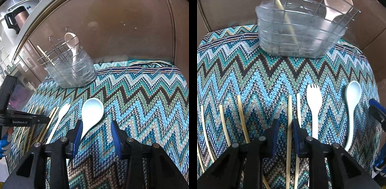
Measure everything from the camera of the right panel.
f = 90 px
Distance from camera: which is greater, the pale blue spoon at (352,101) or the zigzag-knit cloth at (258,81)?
the pale blue spoon
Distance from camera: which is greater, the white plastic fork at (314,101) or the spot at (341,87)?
the spot at (341,87)
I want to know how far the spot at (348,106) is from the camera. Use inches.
about 6 in
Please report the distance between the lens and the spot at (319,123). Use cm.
about 13 cm
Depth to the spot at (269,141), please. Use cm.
about 7 cm
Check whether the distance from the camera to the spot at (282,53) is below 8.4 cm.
no
